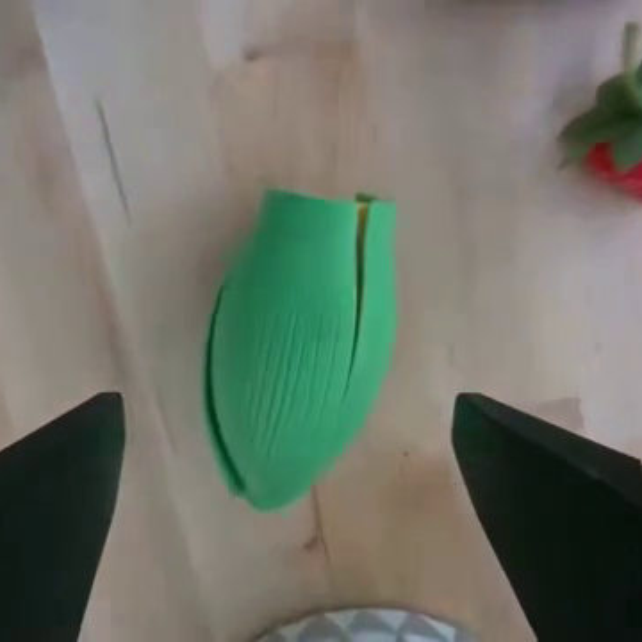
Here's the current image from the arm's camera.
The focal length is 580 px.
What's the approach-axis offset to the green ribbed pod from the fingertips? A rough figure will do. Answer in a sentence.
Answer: The approach depth from the fingertips to the green ribbed pod is about 30 mm.
